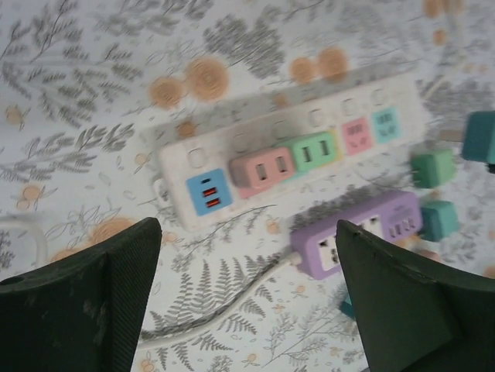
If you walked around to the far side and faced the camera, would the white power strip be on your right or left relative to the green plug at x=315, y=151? right
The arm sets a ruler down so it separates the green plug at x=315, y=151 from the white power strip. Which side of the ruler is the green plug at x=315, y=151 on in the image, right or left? right
